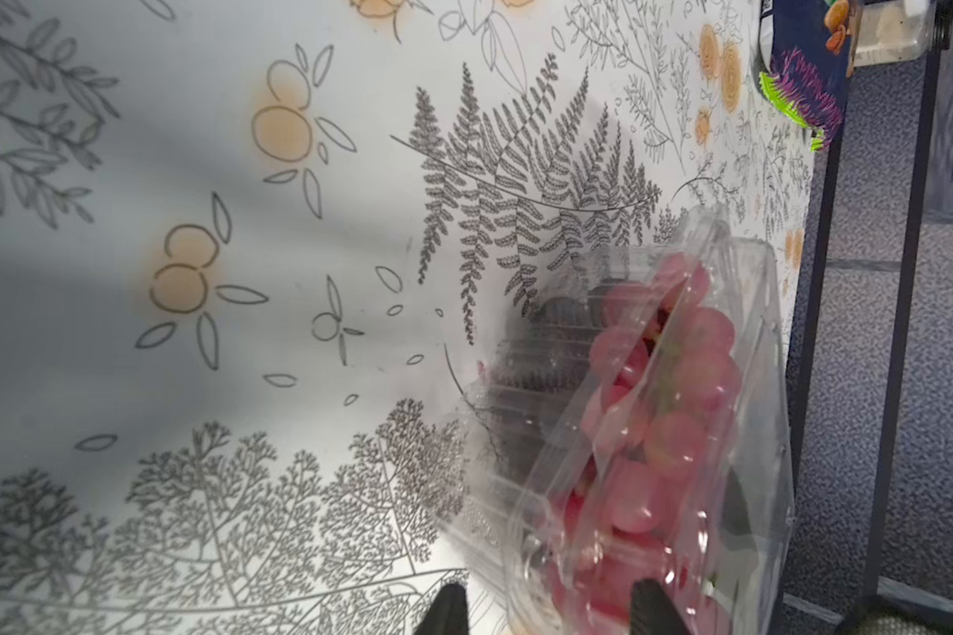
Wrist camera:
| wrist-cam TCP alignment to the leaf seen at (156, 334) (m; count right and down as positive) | (-0.073, -0.039) |
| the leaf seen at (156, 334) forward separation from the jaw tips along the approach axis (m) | 0.023 |
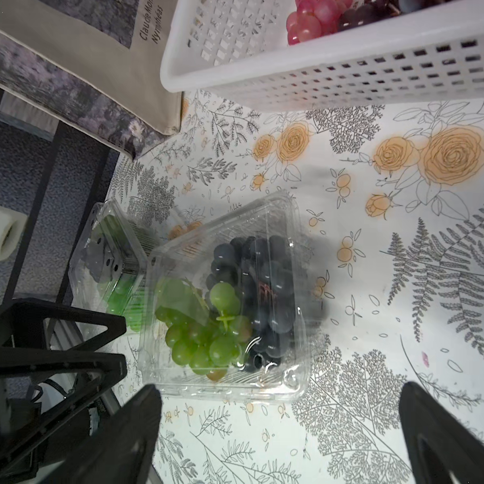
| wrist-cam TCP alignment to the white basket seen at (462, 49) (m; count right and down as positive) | (+0.088, -0.108) |
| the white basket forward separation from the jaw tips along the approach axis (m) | 0.093 |
